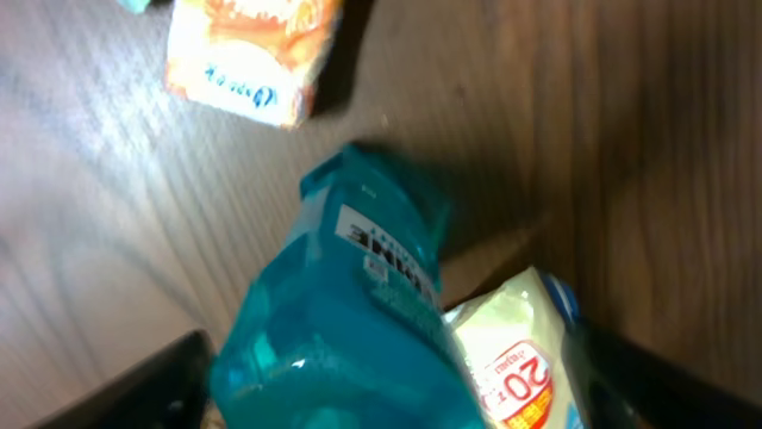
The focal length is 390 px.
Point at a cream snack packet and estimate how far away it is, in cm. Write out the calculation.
Pixel: (247, 49)
Edges: (168, 53), (322, 64)
Span in the image = sqrt((322 - 168)^2 + (64 - 53)^2) = 154 px
Physical span: about 5.4 cm
Depth = focal length * physical span / span in the image = 390 * 5.4 / 154 = 13.7 cm
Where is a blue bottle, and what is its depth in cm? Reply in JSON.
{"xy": [339, 358], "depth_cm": 7.1}
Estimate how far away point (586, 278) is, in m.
0.205
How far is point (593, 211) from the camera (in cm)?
19.1
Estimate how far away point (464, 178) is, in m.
0.185
